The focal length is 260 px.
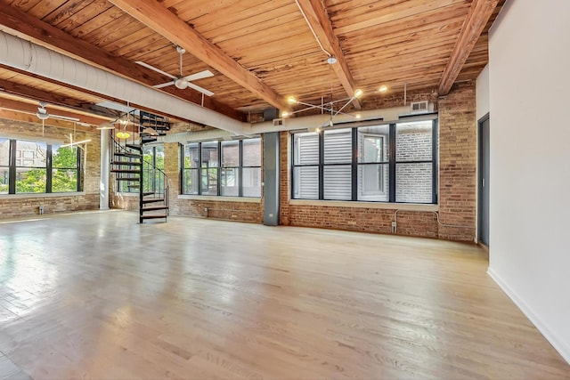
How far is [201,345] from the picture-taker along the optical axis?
1.91 meters

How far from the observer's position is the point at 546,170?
7.02 ft

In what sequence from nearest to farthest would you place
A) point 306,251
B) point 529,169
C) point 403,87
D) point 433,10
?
point 529,169, point 433,10, point 306,251, point 403,87

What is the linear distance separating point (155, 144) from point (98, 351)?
910 centimetres

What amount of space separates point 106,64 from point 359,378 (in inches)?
197

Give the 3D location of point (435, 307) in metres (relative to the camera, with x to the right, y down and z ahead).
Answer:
(1.44, 1.13, 2.50)

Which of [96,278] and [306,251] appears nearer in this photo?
[96,278]

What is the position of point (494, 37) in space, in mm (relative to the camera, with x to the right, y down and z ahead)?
(2616, -1899, 3238)

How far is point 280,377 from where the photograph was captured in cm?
159

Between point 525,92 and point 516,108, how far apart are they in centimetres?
22

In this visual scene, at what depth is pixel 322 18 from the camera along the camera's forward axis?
2.90 meters

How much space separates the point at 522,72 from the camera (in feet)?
8.41

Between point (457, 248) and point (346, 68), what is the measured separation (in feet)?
12.3

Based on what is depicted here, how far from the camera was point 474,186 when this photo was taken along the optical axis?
519cm

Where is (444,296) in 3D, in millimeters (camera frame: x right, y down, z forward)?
(1681, 1124, 2730)

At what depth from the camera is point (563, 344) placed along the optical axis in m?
1.83

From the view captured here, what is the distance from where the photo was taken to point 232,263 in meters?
3.84

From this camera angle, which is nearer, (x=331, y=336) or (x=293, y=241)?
(x=331, y=336)

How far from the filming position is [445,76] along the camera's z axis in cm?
453

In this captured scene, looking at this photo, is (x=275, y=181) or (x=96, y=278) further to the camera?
(x=275, y=181)

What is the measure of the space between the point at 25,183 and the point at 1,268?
23.7ft

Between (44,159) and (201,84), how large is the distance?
7947 mm

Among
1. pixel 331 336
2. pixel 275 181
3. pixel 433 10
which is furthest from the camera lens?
pixel 275 181
